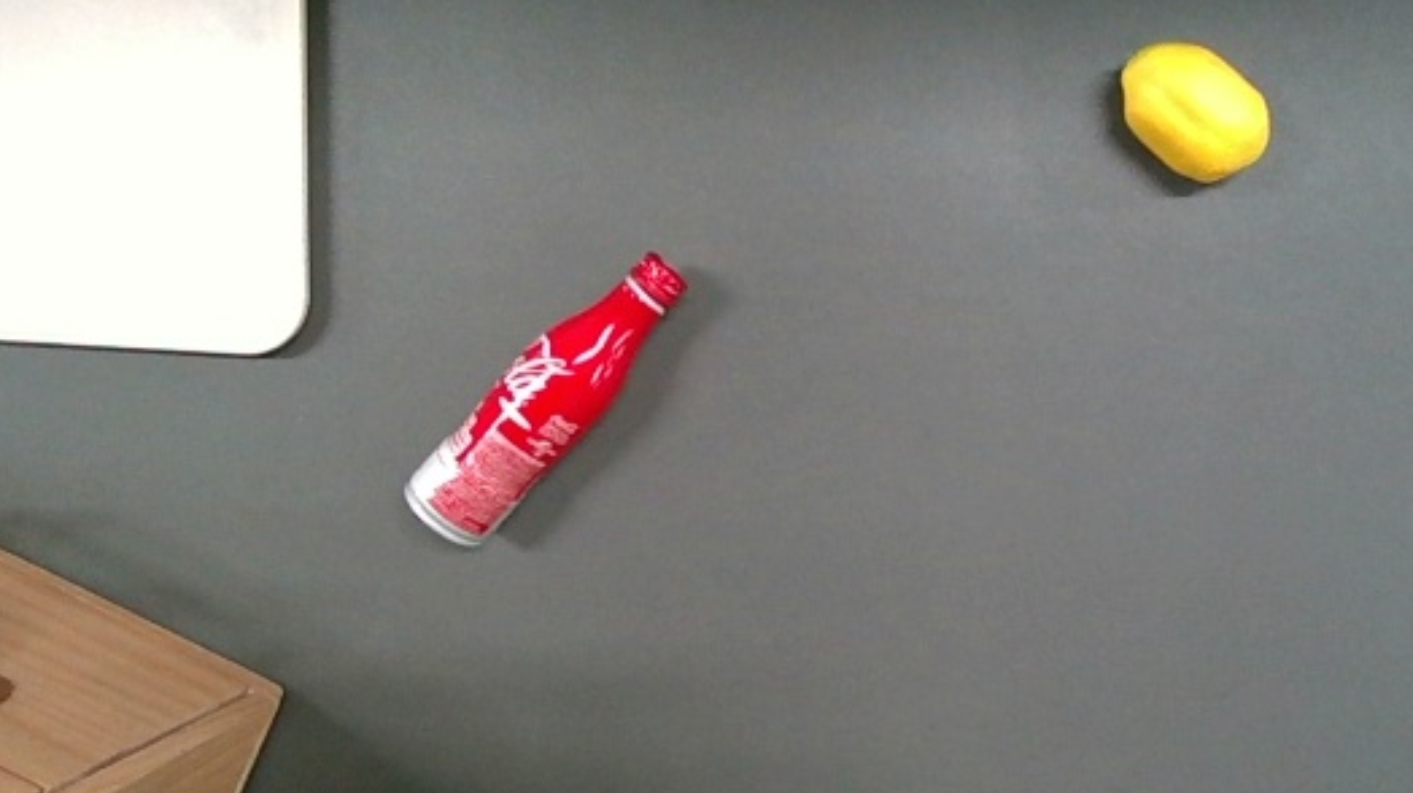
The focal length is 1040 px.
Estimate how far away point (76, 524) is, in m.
0.608
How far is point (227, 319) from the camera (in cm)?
58.8
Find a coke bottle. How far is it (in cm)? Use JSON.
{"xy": [559, 387], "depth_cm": 53.7}
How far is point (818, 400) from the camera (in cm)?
58.5
